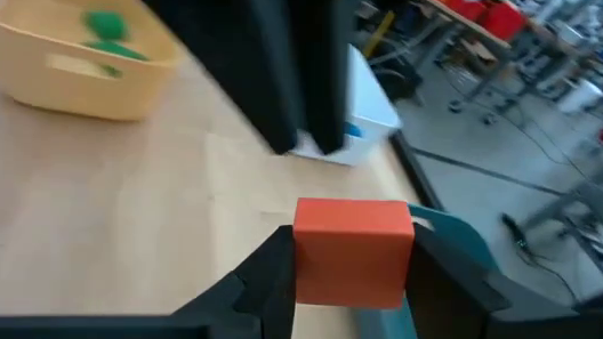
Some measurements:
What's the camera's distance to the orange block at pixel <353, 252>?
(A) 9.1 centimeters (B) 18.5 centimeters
A
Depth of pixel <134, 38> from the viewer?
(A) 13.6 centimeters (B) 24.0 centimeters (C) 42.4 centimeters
C
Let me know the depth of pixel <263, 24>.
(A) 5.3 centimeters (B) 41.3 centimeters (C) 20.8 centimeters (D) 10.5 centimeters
D
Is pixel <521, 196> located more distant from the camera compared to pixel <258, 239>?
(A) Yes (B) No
A
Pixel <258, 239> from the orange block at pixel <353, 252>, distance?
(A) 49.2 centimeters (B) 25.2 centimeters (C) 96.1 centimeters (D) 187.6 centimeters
B
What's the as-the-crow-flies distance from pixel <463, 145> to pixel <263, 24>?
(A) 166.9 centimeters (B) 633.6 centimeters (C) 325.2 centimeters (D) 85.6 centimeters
C
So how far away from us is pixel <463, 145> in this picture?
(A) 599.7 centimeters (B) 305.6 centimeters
B
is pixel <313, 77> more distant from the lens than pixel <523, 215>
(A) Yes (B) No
B
